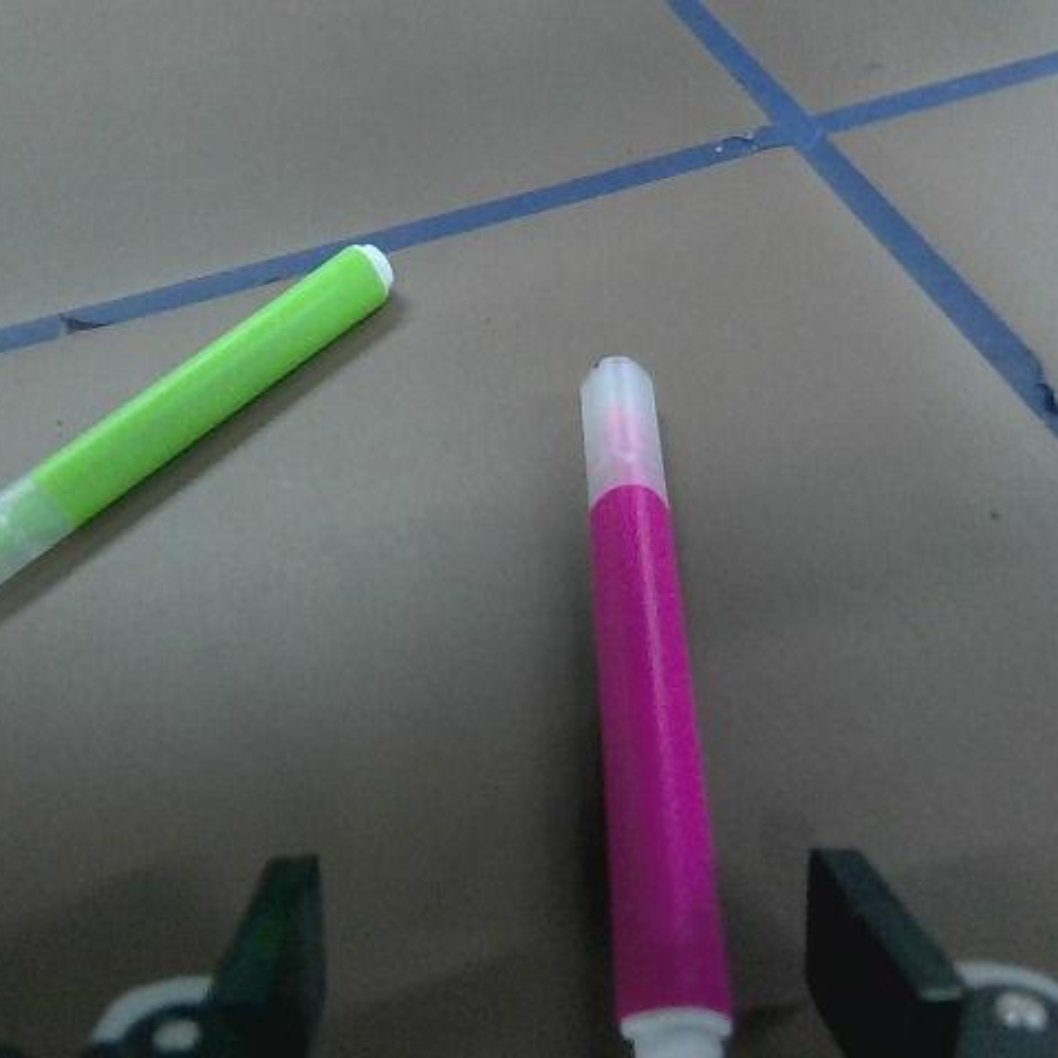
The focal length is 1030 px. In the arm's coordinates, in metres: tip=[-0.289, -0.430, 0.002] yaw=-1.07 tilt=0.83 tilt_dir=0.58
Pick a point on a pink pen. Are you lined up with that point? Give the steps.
Pink pen: pixel (668, 937)
Going straight down, the gripper lands at: (561, 906)
Gap right in the picture ~ 0.016 m
Gap up in the picture ~ -0.011 m
Picture right, in the arm's axes = (cos(yaw), sin(yaw)) = (cos(-1.07), sin(-1.07)) = (0.480, -0.877)
Picture up, in the arm's axes = (-sin(yaw), cos(yaw)) = (0.877, 0.480)
Move = gap right * picture right + gap up * picture up = 0.016 * (0.480, -0.877) + (-0.011) * (0.877, 0.480) = (-0.002, -0.019) m
New position = tip + move = (-0.289, -0.430) + (-0.002, -0.019) = (-0.291, -0.449) m
Length of the move = sqrt((-0.002)**2 + (-0.019)**2) = 0.019 m
Lined up (within 0.02 m)? 0.019 < 0.02, so yes
